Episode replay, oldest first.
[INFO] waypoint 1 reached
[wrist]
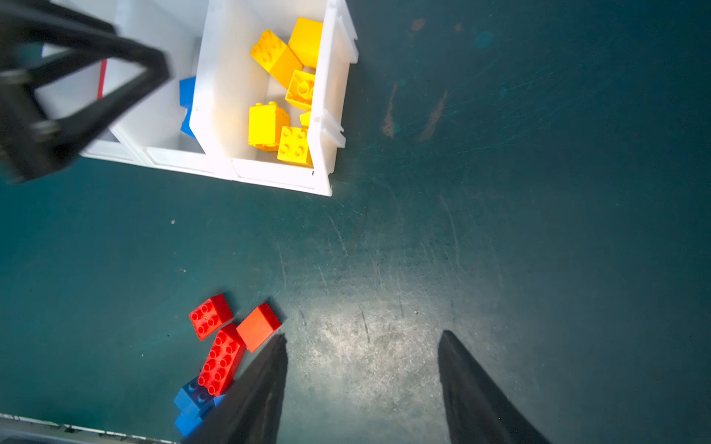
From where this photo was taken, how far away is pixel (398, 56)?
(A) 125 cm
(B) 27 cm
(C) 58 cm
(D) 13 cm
(B)
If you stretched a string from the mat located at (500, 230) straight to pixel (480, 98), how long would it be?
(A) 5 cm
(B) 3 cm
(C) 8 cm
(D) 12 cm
(D)
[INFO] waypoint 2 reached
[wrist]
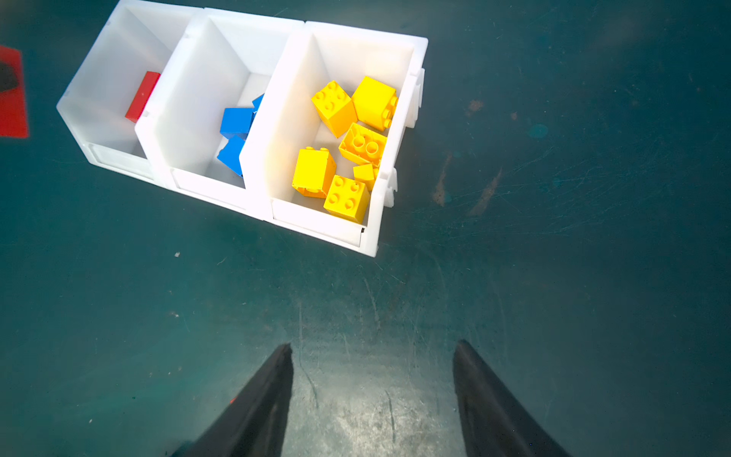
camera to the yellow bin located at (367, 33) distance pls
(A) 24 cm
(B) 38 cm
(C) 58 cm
(A)
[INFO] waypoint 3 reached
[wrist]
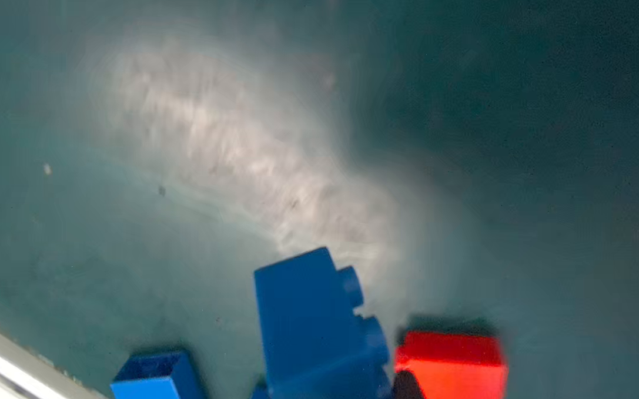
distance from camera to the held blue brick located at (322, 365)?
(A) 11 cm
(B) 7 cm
(B)
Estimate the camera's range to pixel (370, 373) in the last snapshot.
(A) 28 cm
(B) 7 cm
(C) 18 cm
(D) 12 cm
(B)
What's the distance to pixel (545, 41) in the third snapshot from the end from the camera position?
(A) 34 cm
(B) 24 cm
(B)
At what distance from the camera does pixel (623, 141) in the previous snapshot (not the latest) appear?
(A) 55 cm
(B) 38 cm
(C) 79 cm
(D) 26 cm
(D)
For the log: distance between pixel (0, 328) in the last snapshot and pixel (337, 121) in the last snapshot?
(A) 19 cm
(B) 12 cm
(A)
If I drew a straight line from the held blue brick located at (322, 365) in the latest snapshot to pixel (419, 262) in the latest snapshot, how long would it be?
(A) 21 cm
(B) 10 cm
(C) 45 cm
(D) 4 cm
(B)
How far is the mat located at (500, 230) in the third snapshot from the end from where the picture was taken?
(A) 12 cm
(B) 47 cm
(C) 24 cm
(C)
